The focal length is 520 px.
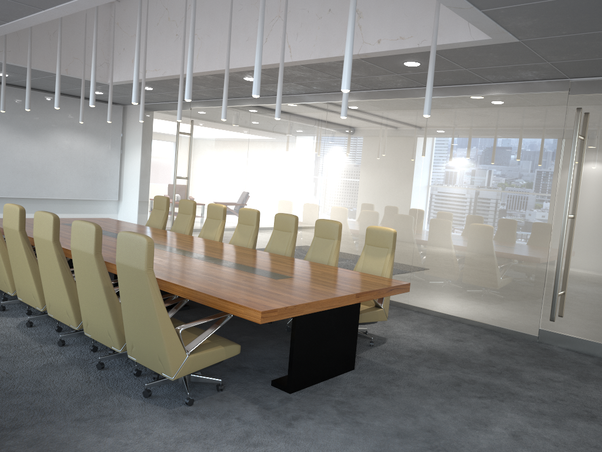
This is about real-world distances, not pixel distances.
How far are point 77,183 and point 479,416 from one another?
37.5 ft

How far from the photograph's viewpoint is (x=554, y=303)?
6744 millimetres

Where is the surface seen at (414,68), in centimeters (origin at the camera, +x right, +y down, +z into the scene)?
(150, -208, 689)

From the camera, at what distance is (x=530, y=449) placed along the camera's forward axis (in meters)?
4.03

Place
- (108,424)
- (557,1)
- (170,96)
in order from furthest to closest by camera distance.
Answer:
(170,96)
(557,1)
(108,424)

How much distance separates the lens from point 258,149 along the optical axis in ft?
34.6

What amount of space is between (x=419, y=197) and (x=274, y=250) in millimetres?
2445

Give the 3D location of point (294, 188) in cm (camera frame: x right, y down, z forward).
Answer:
(-13, -71, 993)

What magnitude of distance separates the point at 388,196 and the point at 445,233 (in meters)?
1.18

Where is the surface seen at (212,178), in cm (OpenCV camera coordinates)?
(-195, -104, 1151)

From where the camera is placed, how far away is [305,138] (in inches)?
383

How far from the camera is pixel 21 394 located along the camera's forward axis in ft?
13.9

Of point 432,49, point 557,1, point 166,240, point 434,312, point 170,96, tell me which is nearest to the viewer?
point 557,1

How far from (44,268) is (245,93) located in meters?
5.95

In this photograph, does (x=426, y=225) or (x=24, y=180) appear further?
(x=24, y=180)

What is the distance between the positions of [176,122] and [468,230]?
760 cm

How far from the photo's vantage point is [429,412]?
4.55 m

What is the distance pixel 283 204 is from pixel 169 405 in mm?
6193

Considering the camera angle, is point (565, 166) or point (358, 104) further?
point (358, 104)

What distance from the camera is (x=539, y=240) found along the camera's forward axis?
7042mm

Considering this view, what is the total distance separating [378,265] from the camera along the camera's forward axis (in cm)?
663

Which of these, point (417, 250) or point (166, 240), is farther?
point (417, 250)

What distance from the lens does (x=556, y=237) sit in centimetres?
693
